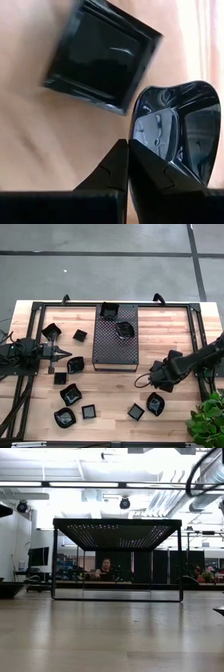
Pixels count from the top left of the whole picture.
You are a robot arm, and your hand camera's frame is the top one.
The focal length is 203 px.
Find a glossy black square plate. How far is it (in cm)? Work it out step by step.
Position in the image: (102, 59)
Endpoints: (63, 38), (143, 74)
Size in the image = √((143 - 63)² + (74 - 38)²) = 88 px
Physical size ≈ 6.2 cm
Depth = focal length · physical size / size in the image = 203 · 6.2 / 88 = 14.3 cm
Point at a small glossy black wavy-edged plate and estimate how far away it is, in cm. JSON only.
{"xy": [181, 127], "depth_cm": 12.6}
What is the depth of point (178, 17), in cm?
15.6
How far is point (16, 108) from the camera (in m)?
0.141
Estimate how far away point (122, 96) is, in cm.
15.2
